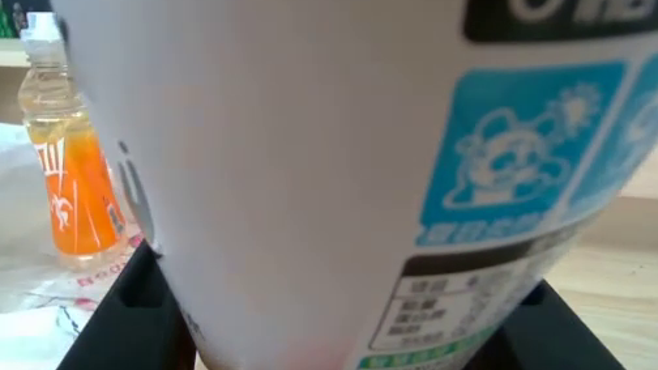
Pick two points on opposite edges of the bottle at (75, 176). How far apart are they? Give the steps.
True size ~ 23.0 cm
Edges: (34, 14), (98, 265)
Size in the image = sqrt((98 - 34)**2 + (265 - 14)**2) = 259 px
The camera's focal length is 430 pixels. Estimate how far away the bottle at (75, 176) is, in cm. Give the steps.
Distance from the camera = focal length * true size / size in the image = 430 * 23.0 / 259 = 38.2 cm
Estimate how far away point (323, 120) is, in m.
0.041
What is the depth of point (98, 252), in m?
0.421
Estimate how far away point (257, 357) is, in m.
0.070
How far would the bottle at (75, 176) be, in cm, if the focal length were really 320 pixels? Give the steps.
Distance from the camera = focal length * true size / size in the image = 320 * 23.0 / 259 = 28.4 cm
